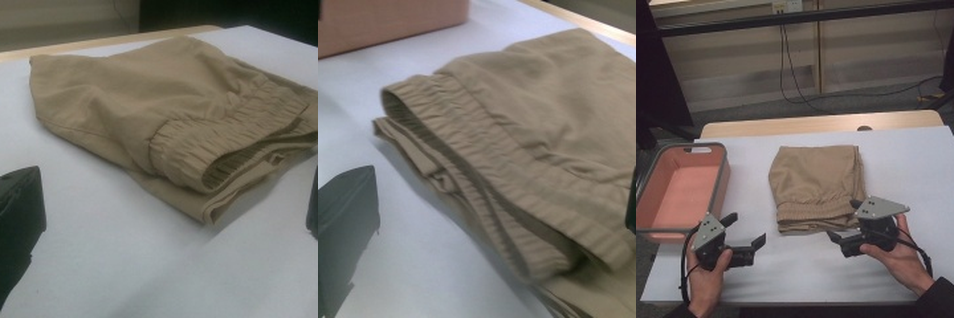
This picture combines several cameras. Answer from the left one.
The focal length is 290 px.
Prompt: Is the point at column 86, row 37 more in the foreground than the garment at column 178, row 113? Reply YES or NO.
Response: NO

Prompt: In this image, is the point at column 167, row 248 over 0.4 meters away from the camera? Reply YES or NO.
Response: NO

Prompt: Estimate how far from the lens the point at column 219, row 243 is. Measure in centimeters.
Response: 17.9 centimeters

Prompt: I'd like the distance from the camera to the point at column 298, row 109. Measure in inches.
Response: 10.4 inches

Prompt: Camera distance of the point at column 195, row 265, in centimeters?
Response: 16.5 centimeters

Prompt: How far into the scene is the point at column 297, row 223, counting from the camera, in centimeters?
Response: 19.9 centimeters

